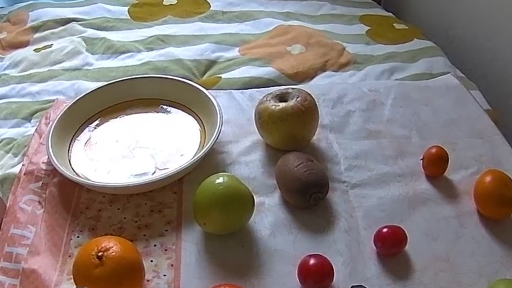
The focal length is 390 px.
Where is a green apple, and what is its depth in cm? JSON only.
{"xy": [222, 202], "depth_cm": 34.5}
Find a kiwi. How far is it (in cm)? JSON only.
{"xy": [301, 176], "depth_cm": 37.7}
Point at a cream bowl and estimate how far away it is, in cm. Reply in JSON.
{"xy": [132, 96], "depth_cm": 50.4}
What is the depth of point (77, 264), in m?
0.30
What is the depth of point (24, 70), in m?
0.97
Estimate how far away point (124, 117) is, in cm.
48.4
